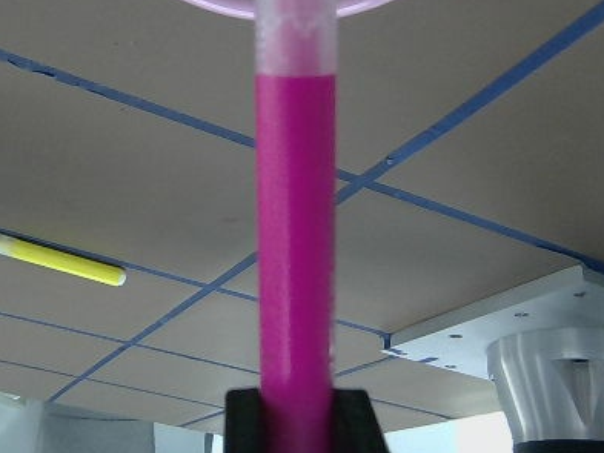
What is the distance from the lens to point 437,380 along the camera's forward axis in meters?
0.856

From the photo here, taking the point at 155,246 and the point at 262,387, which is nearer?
the point at 262,387

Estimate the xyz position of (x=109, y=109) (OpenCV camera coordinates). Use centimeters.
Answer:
(-10.8, -6.5, 39.1)

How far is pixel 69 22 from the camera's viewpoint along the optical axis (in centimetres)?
32.6

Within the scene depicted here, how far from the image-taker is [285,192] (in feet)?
0.435

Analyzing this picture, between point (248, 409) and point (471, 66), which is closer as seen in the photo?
point (248, 409)

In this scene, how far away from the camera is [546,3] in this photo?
0.300 m

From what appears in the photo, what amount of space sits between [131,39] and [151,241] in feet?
0.808

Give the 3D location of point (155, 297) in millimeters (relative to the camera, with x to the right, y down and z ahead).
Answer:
(-138, 67, 674)

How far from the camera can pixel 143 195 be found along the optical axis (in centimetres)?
48.4

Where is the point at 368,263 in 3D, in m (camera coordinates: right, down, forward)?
(0.051, 0.028, 0.562)

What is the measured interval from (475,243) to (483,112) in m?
0.162

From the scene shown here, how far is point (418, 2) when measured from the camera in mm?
302

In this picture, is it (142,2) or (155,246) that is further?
(155,246)

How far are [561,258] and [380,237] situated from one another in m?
0.130

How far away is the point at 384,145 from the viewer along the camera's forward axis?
1.335 feet

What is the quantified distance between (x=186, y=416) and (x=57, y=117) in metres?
0.896

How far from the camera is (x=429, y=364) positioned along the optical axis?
806 millimetres

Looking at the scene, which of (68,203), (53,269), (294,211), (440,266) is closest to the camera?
(294,211)

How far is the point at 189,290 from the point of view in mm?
653

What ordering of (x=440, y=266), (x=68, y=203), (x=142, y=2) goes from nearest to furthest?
(x=142, y=2), (x=68, y=203), (x=440, y=266)

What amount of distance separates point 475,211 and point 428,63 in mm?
157
